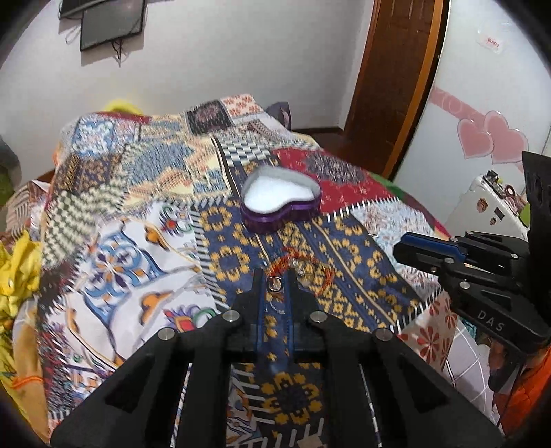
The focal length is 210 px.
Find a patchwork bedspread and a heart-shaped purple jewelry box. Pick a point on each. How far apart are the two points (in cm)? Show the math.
Patchwork bedspread: pixel (148, 244), depth ≈ 18.7 cm
Heart-shaped purple jewelry box: pixel (276, 195), depth ≈ 25.9 cm
Difference in the image plane ≈ 14.2 cm
Depth difference = 25.9 - 18.7 = 7.2 cm
Straight-line distance = sqrt(difference in the image plane^2 + depth difference^2) = sqrt(14.2^2 + 7.2^2) = 15.9 cm
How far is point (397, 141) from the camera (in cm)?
101.0
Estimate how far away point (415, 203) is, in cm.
31.4
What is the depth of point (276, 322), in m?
0.165
